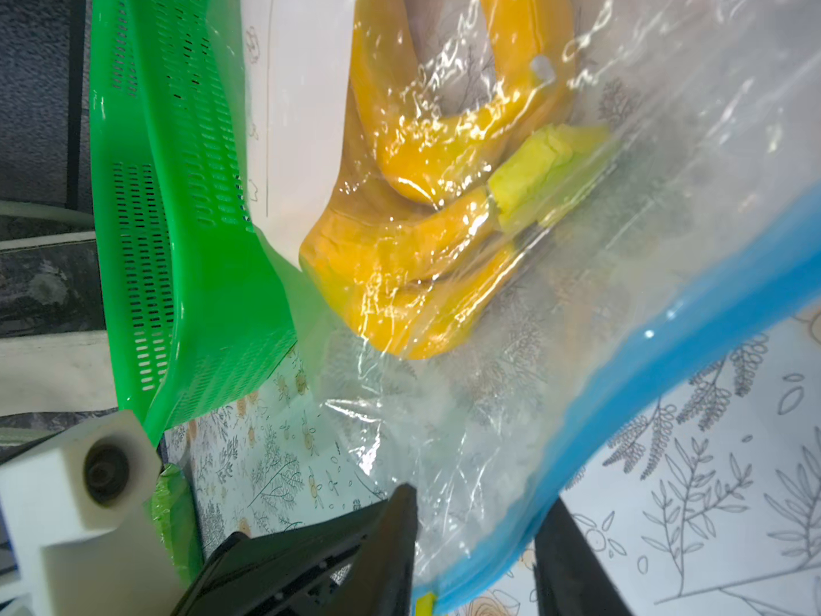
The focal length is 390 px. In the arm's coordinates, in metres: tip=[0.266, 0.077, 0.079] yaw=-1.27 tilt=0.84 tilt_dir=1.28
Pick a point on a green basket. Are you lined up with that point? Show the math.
Green basket: at (201, 330)
Going straight down, the gripper lands at: (596, 423)
Gap right in the picture ≈ -0.169 m
Gap up in the picture ≈ 0.024 m
Picture right, in the arm's axes = (cos(yaw), sin(yaw)) = (cos(-1.27), sin(-1.27)) = (0.296, -0.955)
Picture up, in the arm's axes = (-sin(yaw), cos(yaw)) = (0.955, 0.296)
Move = gap right × picture right + gap up × picture up = -0.169 × (0.296, -0.955) + 0.024 × (0.955, 0.296) = (-0.027, 0.168) m
New position = tip + move = (0.266, 0.077) + (-0.027, 0.168) = (0.239, 0.245) m
Distance to move = √((-0.027)² + 0.168²) = 0.170 m
Lined up (within 0.02 m)? 0.170 ≥ 0.02, so no
